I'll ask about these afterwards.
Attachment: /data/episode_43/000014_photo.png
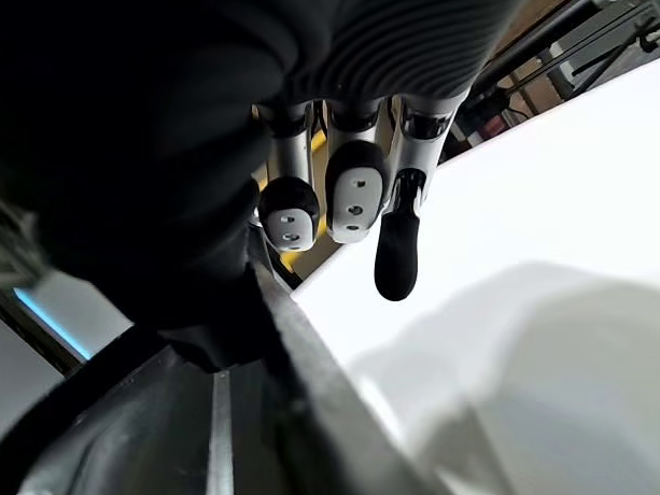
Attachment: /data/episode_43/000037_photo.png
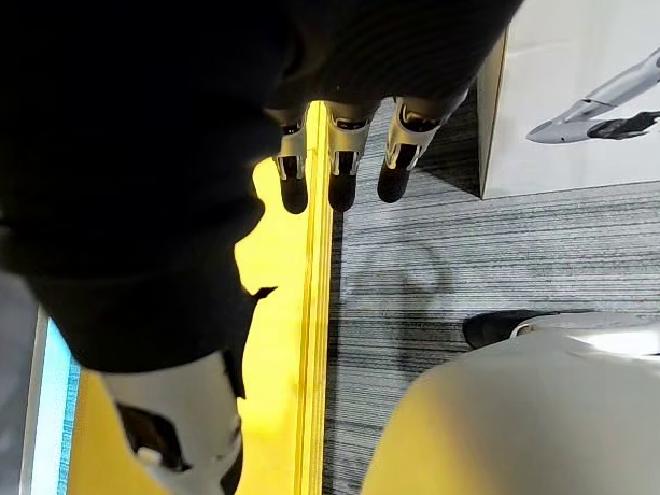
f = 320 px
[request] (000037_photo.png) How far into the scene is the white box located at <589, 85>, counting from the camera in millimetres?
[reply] 289
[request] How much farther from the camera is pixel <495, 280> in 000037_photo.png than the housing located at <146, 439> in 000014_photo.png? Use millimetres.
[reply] 467
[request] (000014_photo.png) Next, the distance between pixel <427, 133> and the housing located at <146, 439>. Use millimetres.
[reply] 113
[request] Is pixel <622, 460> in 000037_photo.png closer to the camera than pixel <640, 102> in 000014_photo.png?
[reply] yes
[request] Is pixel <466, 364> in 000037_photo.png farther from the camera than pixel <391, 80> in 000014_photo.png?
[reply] yes
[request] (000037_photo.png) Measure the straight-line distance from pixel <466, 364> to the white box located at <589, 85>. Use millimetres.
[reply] 303
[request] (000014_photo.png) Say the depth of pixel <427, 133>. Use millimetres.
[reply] 113
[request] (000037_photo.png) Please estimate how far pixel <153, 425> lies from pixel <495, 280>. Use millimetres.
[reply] 549
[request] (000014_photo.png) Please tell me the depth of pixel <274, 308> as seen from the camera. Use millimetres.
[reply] 61
